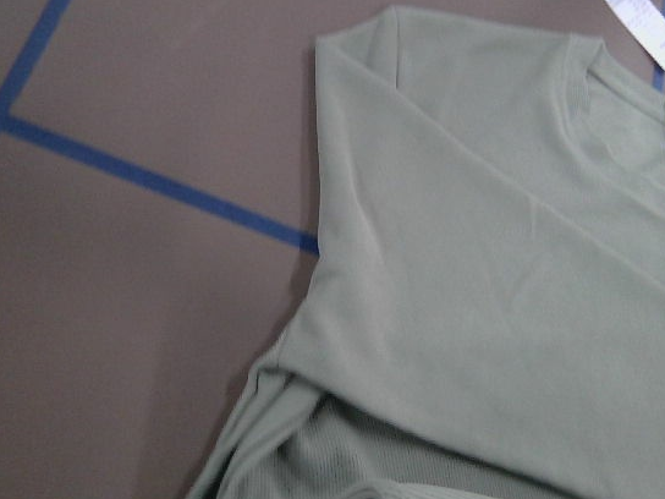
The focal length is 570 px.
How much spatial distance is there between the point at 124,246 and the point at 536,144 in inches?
10.84

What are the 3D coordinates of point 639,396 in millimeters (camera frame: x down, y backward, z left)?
(95, -363, -199)

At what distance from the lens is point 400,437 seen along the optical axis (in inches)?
12.39

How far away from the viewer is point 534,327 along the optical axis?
35.5 cm

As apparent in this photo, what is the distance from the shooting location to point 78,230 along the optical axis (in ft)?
0.97

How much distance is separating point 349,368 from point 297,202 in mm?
100

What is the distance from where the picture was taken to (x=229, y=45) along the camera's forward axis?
34.6 cm

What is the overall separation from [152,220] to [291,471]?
0.15 metres

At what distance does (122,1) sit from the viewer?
1.094 feet

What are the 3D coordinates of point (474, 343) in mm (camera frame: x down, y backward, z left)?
(56, -341, -86)

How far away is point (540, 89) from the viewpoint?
15.89 inches

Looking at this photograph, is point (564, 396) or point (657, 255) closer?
point (564, 396)

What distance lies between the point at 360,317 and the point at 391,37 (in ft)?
0.63

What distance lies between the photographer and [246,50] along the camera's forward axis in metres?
0.35

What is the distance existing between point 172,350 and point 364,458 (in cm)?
11.7

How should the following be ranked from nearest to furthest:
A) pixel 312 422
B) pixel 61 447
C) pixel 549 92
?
pixel 61 447 → pixel 312 422 → pixel 549 92

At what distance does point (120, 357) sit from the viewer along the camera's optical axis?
28.8cm

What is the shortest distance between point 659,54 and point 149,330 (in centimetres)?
43.3

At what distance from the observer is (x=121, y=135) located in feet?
1.03

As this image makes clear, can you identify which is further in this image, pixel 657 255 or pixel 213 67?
pixel 657 255

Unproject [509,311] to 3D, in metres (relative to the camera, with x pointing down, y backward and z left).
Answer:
(0.039, -0.353, -0.110)

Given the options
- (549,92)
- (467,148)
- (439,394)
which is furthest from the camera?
(549,92)

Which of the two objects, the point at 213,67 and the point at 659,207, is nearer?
the point at 213,67
